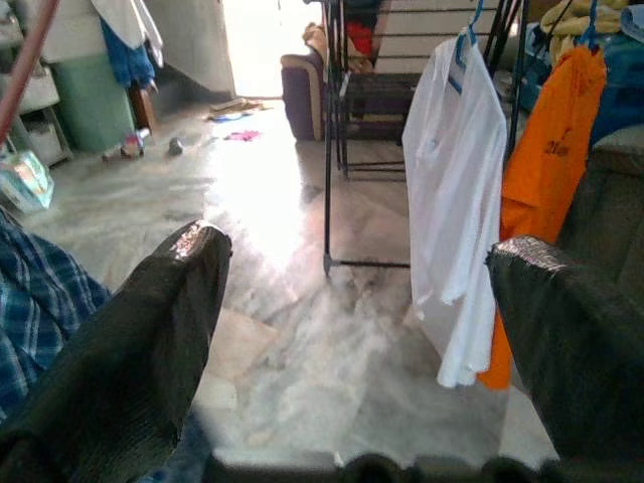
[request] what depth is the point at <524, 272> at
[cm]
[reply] about 8.6 centimeters
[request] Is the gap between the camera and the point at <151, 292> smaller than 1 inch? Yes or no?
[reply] no
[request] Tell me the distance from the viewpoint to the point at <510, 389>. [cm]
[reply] about 96.6 centimeters
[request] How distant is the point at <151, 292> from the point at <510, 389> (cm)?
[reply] about 107.5 centimeters
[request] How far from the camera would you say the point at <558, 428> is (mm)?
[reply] about 75 millimeters
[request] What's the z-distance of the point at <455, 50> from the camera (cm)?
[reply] about 72.5 centimeters
